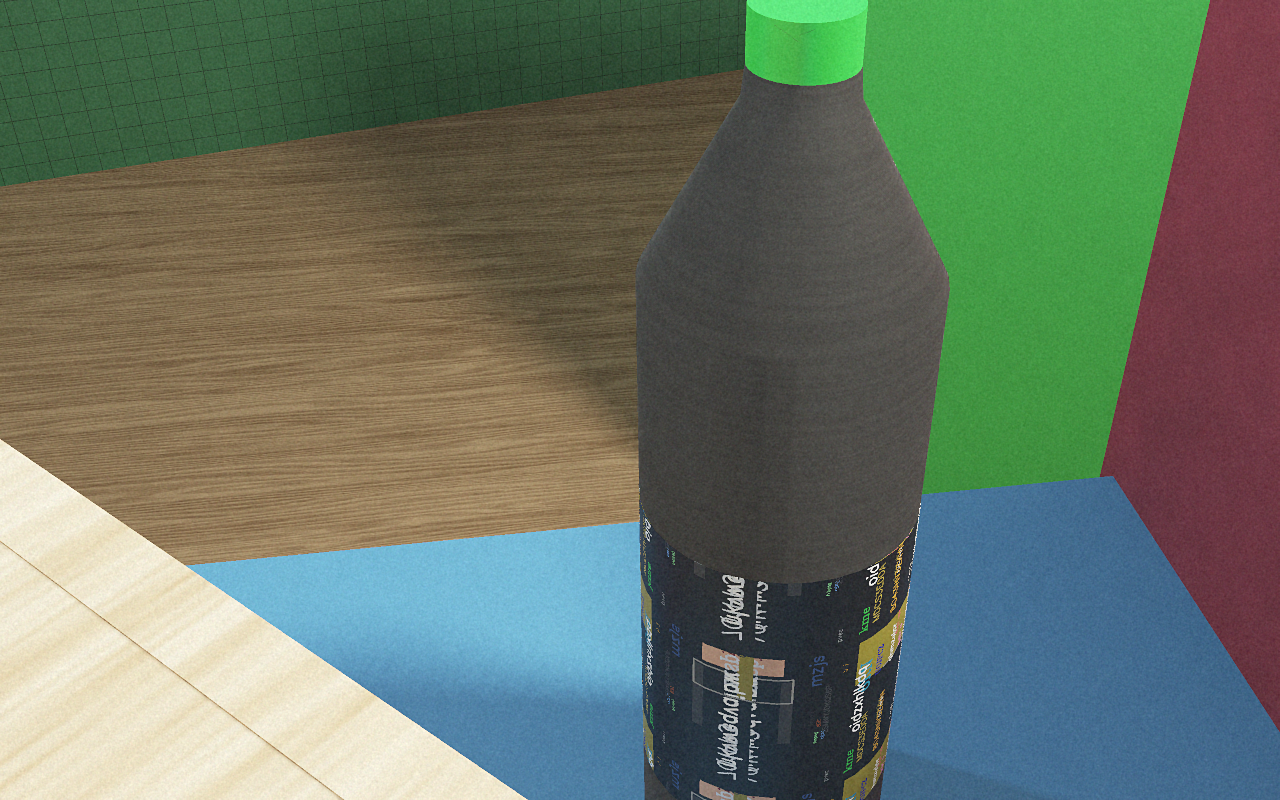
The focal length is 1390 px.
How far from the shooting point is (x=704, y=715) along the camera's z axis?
444 mm

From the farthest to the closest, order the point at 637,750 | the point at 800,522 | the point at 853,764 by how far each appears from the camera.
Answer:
the point at 637,750 > the point at 853,764 > the point at 800,522

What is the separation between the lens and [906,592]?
0.439 meters

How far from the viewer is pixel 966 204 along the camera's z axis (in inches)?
58.92

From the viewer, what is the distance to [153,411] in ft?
6.758

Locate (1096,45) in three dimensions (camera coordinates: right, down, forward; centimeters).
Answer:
(46.3, -35.9, 140.8)

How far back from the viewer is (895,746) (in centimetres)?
54.9

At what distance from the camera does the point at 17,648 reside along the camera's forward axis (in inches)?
9.42

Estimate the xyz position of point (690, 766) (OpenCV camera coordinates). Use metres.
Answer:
(0.017, 0.122, 0.464)

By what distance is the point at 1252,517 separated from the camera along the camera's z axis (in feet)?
1.831

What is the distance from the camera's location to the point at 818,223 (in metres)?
0.351

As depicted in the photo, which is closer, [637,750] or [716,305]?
[716,305]

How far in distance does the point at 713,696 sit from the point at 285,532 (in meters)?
1.484

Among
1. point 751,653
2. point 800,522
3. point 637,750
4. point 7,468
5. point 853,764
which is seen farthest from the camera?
point 637,750

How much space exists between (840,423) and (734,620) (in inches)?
3.09

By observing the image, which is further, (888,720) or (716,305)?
(888,720)

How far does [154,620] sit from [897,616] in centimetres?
25.6

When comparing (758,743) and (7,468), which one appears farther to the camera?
(758,743)

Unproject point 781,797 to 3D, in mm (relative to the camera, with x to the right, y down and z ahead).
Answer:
(47, 131, 457)

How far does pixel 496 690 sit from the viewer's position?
57.5 cm

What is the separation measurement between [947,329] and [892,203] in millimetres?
1262

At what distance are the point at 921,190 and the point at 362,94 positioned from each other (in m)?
1.632

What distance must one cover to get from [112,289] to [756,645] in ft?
7.072
